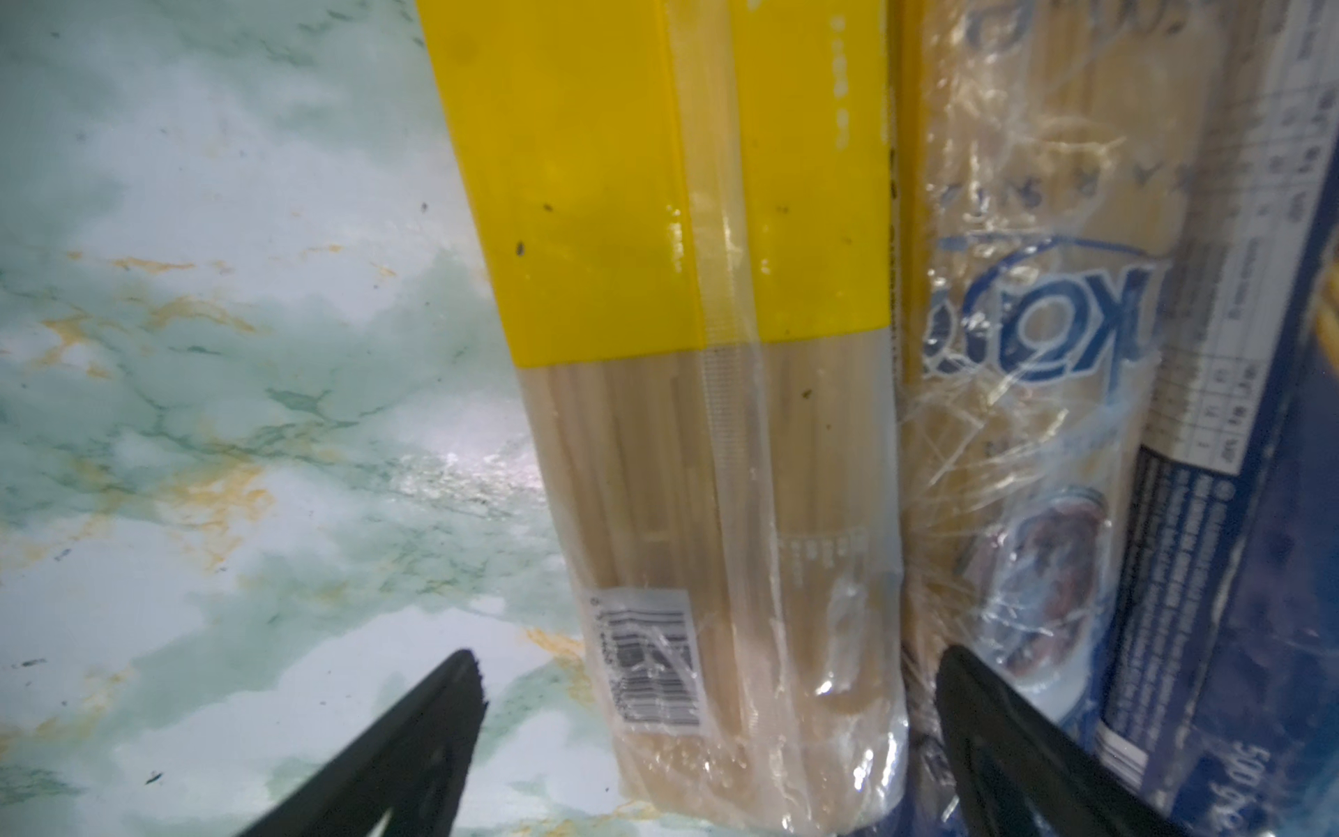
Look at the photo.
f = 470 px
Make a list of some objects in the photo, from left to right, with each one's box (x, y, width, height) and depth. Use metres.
clear plastic pasta package: [420, 0, 487, 835]; 0.072 m
clear plastic pasta package: [896, 0, 331, 834]; 0.072 m

